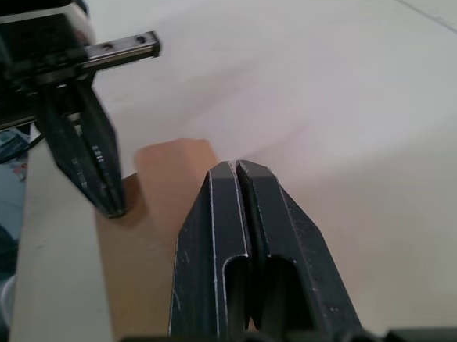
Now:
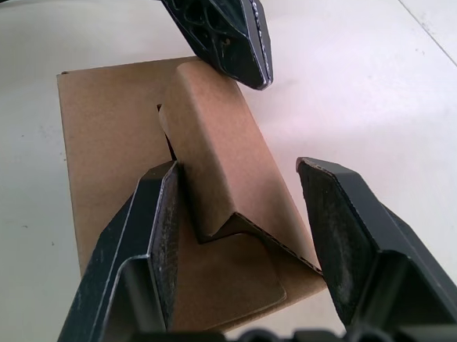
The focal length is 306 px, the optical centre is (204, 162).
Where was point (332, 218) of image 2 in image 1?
on the gripper
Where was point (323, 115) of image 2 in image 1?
[333, 151]
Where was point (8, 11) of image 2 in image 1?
hidden
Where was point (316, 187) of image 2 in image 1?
on the gripper
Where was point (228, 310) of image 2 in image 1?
out of view
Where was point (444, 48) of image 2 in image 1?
out of view
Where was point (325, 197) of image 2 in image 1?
on the gripper
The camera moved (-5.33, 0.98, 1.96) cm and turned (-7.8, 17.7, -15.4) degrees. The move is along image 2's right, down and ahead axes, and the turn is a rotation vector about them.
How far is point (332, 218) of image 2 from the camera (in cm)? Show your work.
In image 1: it moves with the camera, so can't triangulate
Depth ≈ 7.6 cm
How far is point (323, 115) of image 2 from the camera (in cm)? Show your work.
In image 1: (333, 151)
Lens distortion: small
With the camera's turn undone = (333, 151) rotated by (7.8, -17.7, 15.4) degrees = (237, 132)
Disparity in x = 237 - 323 = -86 px
Pixels from centre = 237 - 204 = 33 px
Depth = (focal length × move right - pixels from centre × move ahead) / disparity = (306 × (-5.33) - 33 × 1.96) / (-86) = (-1630.98 - 64.68) / (-86) = -1695.66 / (-86) = 19.7 cm
